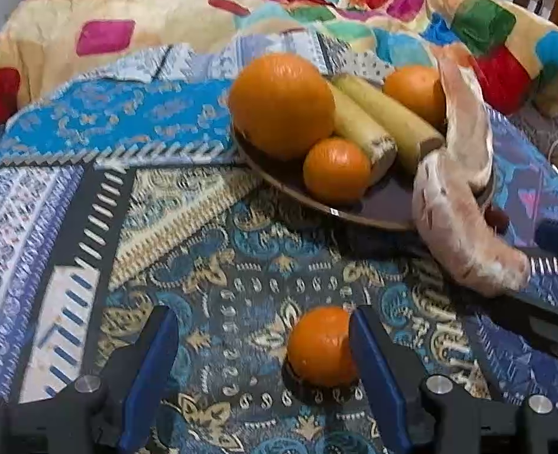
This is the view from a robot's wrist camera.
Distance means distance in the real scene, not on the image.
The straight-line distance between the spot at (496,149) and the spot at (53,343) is 0.374 m.
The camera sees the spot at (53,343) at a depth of 0.135 m.
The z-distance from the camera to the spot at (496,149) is 0.300 m.
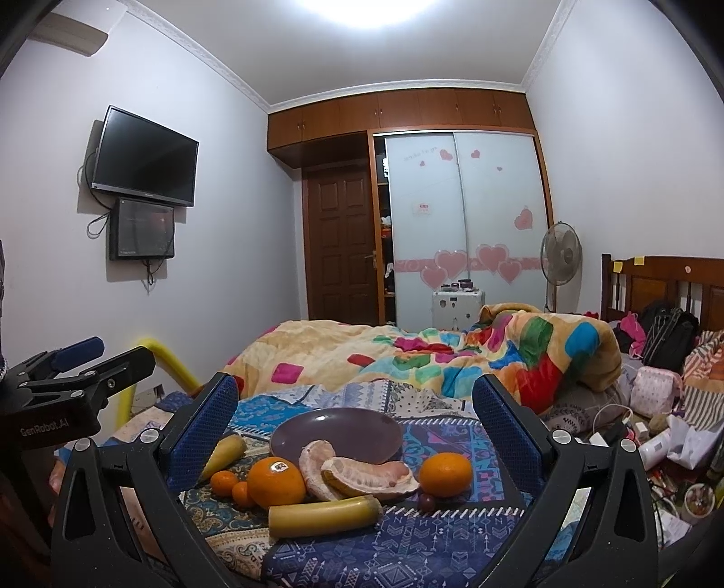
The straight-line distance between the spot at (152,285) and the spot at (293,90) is 2.150 m.
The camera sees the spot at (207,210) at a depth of 1.649 m.
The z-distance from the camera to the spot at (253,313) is 2.212 m.
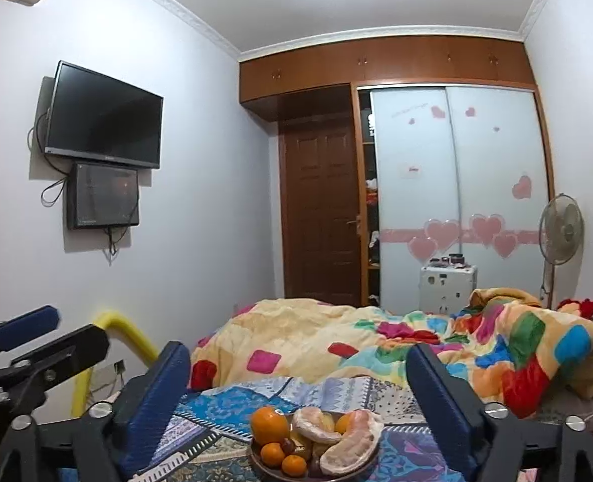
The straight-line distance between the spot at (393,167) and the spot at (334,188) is 0.825 m.
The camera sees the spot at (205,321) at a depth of 2.048 m.
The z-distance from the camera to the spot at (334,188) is 2.959 m.
